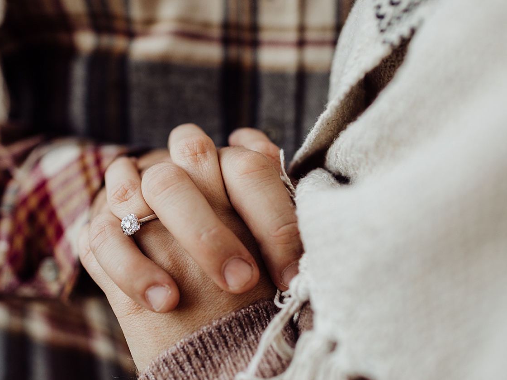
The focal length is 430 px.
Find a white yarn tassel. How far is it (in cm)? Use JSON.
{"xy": [286, 176], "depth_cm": 18.1}
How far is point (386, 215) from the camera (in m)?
0.119
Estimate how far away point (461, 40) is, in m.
0.124
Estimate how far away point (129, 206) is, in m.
0.185
